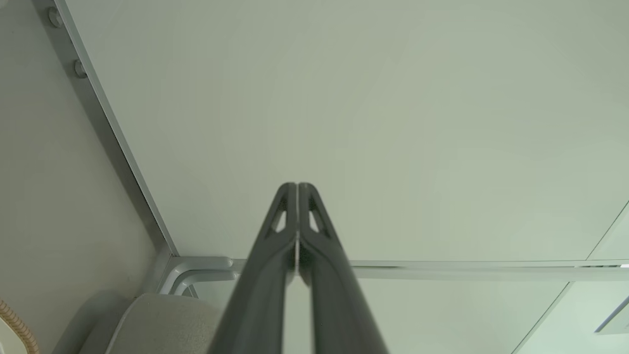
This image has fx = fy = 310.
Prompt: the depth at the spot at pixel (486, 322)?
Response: 99.4 cm

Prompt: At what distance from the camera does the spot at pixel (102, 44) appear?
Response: 51.4 cm

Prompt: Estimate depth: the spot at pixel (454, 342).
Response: 108.1 cm

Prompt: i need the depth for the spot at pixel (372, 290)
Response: 91.6 cm

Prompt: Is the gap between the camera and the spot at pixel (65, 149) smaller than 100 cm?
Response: Yes

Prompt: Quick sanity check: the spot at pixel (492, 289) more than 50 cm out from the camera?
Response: Yes

